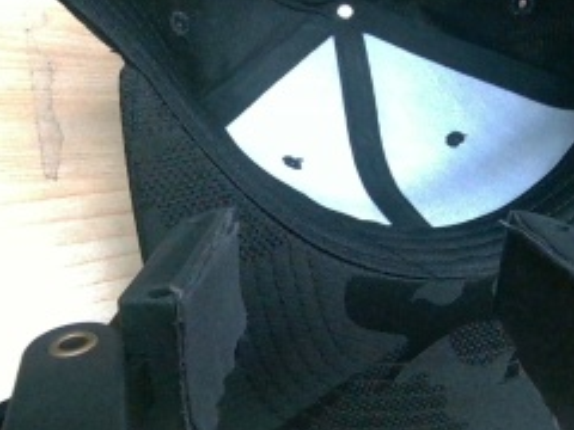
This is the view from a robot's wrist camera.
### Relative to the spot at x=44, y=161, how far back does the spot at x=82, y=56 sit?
Just about 0.041 m.

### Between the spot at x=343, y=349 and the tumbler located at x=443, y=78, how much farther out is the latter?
This image doesn't seem to have a tumbler in it.

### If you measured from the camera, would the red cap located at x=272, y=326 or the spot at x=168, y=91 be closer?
This image doesn't seem to have a red cap in it.

